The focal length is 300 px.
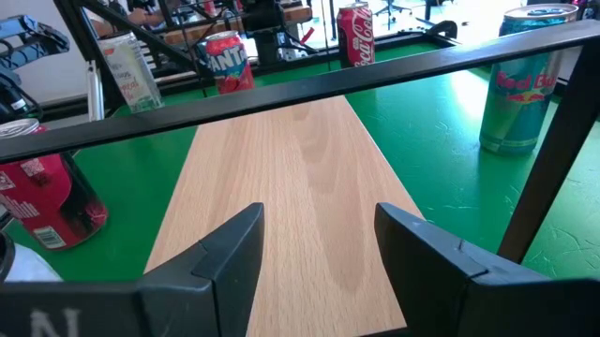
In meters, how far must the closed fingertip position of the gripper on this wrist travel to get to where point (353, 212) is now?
0.123

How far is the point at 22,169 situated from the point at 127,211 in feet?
0.369

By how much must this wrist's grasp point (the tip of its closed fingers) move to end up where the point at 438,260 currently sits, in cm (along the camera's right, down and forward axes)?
(2.1, 0.2, -4.2)

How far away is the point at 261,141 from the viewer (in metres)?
0.339

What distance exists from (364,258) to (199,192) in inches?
6.40

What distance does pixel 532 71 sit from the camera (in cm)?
28.7

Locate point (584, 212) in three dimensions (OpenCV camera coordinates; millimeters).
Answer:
(245, 37, 258)

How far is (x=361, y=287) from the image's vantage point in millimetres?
177

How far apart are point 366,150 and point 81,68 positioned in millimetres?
775

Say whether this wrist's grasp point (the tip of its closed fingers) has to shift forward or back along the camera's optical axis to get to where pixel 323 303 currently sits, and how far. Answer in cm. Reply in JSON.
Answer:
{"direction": "forward", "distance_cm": 6.4}

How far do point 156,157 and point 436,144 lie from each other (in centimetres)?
38.6

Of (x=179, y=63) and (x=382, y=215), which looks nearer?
(x=382, y=215)

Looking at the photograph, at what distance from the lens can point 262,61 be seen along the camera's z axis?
67.7cm

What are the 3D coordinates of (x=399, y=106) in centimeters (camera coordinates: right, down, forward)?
(15.4, -9.7, 46.4)

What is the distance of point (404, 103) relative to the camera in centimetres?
47.1

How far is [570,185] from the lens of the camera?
285mm

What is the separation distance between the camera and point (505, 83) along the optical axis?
1.004 ft

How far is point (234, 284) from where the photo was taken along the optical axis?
7.0 cm

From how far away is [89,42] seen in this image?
1.977ft

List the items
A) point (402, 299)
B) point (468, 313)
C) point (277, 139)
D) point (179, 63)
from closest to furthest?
point (468, 313)
point (402, 299)
point (277, 139)
point (179, 63)

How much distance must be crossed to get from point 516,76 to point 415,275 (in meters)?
0.309

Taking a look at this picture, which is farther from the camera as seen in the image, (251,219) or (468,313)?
(251,219)

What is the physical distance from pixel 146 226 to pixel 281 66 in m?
0.464

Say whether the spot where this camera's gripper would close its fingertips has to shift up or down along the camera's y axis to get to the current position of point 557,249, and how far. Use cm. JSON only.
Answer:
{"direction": "down", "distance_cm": 4.3}

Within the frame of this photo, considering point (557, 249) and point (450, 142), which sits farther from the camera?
point (450, 142)

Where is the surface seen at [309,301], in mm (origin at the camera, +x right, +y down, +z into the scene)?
(6, 77, 176)

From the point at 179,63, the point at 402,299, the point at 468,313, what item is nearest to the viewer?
the point at 468,313
